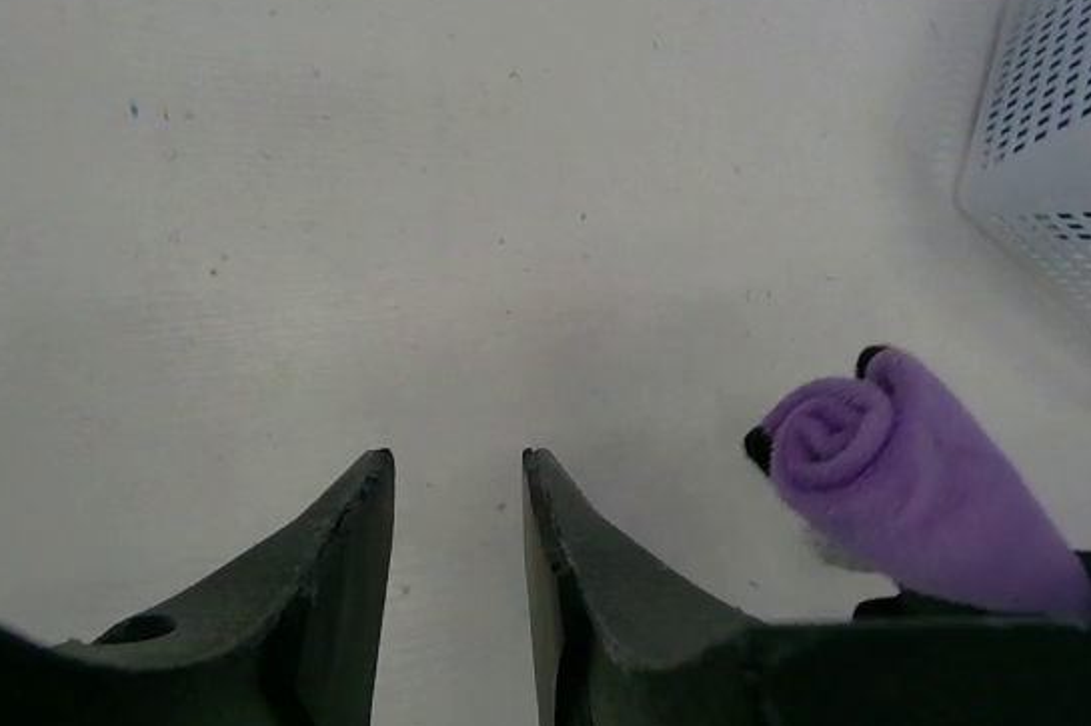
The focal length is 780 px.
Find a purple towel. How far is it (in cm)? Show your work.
Pixel: (883, 463)
Opposite edges: (878, 567), (996, 448)
Span in the image = sqrt((996 - 878)**2 + (567 - 448)**2) = 168 px
Physical span ~ 5.1 cm
Distance = focal length * physical span / span in the image = 780 * 5.1 / 168 = 23.7 cm
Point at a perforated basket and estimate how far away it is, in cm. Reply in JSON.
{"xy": [1043, 187], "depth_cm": 41.7}
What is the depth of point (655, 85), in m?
0.385
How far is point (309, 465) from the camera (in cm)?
28.7
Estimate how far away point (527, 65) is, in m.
0.353
